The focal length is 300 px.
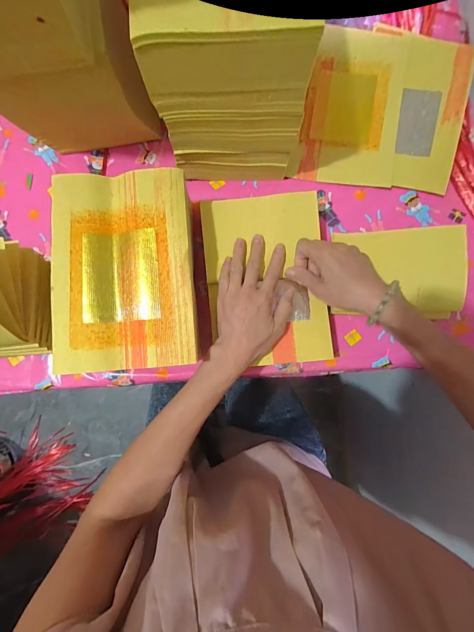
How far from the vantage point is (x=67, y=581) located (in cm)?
24.4

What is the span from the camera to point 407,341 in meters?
0.314

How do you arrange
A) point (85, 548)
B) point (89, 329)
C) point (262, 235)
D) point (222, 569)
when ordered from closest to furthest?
point (222, 569)
point (85, 548)
point (89, 329)
point (262, 235)

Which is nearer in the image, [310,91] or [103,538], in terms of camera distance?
[103,538]

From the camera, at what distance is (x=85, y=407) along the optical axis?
1.161m

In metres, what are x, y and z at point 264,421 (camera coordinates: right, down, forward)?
(0.054, 0.203, 0.569)

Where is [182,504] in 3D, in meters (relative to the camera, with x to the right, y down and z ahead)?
(-0.052, 0.177, 0.280)

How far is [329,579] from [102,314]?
31.4 centimetres

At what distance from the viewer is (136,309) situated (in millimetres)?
341

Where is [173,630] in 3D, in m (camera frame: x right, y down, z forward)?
(-0.039, 0.194, 0.183)

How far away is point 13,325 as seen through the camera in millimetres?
318

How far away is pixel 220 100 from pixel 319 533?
0.409 meters

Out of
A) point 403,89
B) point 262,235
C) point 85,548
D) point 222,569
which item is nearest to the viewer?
point 222,569

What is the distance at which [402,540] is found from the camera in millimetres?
257

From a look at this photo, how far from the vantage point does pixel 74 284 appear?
0.335 m

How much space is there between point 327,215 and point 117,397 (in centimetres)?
105.9

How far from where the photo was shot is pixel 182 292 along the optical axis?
0.340m

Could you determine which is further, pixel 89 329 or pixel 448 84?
pixel 448 84

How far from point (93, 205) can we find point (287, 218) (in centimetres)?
24.5

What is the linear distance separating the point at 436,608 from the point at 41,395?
1317 millimetres

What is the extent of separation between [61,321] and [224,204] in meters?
0.252

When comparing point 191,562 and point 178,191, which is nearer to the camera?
point 191,562

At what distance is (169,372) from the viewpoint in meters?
0.438
